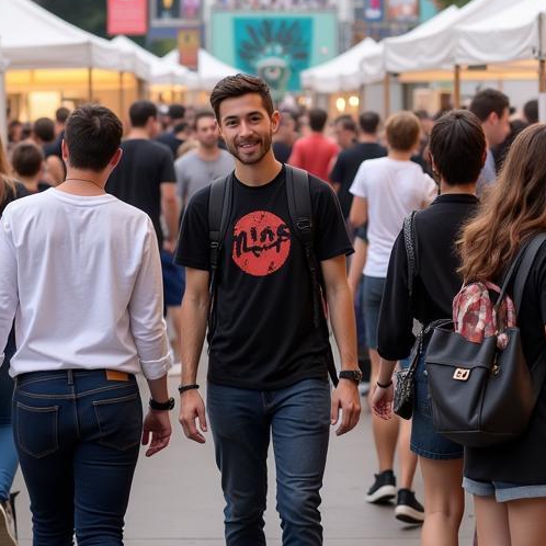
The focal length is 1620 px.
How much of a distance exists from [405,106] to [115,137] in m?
33.9

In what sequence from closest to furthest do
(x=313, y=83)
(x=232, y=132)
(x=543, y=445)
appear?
(x=543, y=445)
(x=232, y=132)
(x=313, y=83)

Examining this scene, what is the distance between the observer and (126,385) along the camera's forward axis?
4996 millimetres

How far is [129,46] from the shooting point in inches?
908

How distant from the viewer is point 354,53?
1163 inches

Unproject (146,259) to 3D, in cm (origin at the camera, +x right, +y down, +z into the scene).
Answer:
(-39, -4, 504)

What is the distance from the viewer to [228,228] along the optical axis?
17.6ft

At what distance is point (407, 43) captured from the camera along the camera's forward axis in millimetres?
16864

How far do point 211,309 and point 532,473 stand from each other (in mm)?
1466

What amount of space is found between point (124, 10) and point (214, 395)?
53.4m

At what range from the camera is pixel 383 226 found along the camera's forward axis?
9.12 metres

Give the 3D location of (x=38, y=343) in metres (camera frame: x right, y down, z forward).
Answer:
(-0.71, 0.22, 4.96)

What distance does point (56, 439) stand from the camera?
16.1 ft

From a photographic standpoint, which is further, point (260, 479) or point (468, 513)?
point (468, 513)

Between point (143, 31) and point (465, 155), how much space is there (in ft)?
172

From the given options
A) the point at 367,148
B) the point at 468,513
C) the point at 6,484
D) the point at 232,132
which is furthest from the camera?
the point at 367,148

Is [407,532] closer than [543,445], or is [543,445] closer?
[543,445]

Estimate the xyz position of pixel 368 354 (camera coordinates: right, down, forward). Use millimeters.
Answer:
(666, 566, 11283)

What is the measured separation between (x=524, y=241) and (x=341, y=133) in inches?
433

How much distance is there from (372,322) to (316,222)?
367 centimetres

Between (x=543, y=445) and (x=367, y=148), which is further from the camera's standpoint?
(x=367, y=148)

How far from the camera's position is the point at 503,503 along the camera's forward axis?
4.54m

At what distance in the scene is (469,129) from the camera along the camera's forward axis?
561 centimetres
